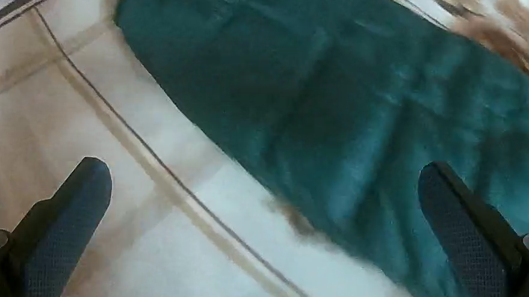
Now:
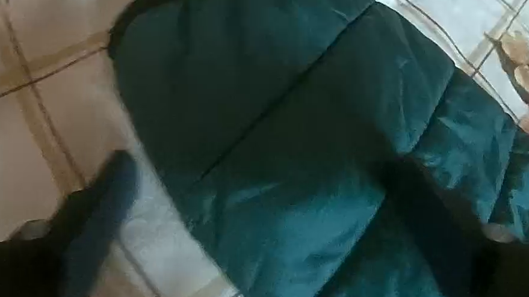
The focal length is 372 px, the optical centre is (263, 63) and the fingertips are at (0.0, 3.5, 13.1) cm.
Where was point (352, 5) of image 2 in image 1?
out of view
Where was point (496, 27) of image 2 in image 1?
out of view
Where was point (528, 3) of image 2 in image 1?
out of view
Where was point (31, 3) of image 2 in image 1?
[56, 6]
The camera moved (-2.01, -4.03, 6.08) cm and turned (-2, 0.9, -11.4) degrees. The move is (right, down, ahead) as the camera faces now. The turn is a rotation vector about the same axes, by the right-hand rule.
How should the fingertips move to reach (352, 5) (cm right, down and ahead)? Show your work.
Match in image 1: out of view, so can't triangulate
Depth by eye ≈ 14.3 cm
Right of the camera = (x - centre x) × depth / focal length = (352 - 263) × 14.3 / 372 = 3.4 cm
Down from the camera = (y - centre y) × depth / focal length = (5 - 63) × 14.3 / 372 = -2.2 cm
Offset = (right, down, depth) - fingertips = (3.4, -2.2, 14.3) - (0.0, 3.5, 13.1) = (3.4, -5.7, 1.2) cm
Would the fingertips close on that exact spot? no
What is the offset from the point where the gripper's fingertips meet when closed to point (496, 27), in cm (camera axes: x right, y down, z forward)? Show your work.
Match in image 1: out of view, so can't triangulate
Depth by eye ≈ 20.9 cm
Right of the camera ≈ 15.3 cm
Down from the camera ≈ -2.4 cm
Offset = (right, down, depth) - fingertips = (15.3, -2.4, 20.9) - (0.0, 3.5, 13.1) = (15.3, -5.9, 7.8) cm
Would the fingertips close on that exact spot? no
